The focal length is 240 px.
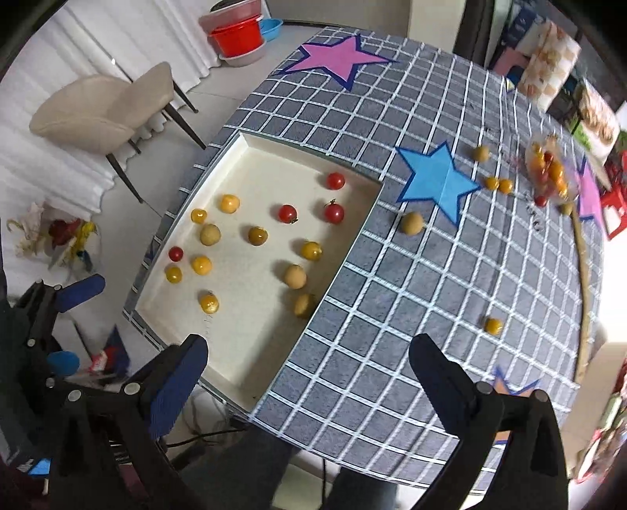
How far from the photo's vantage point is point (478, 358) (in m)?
0.221

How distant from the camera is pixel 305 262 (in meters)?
0.269

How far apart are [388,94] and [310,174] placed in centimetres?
20.7

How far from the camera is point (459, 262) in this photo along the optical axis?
24.5 cm

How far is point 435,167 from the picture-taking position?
0.886 feet

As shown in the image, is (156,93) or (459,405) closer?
(459,405)

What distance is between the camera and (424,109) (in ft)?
0.947

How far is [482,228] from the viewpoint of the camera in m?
0.247

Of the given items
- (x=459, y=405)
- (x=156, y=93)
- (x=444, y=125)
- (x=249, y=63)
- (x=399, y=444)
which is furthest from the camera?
(x=249, y=63)

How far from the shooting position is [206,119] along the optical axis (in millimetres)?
1058

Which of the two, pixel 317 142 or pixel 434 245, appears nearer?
pixel 434 245

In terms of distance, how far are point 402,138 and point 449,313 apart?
0.786ft

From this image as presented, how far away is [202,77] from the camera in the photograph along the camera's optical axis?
3.768 ft

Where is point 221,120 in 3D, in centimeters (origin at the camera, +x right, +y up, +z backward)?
(-45.0, 76.9, -103.5)

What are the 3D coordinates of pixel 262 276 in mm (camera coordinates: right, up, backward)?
(-52, -10, -273)

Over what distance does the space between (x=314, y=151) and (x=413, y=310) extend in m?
0.216

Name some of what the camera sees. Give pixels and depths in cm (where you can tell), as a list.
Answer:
- blue star (437, 183): 26.6 cm
- clear bowl (548, 173)

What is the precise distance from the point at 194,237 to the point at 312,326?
190 mm
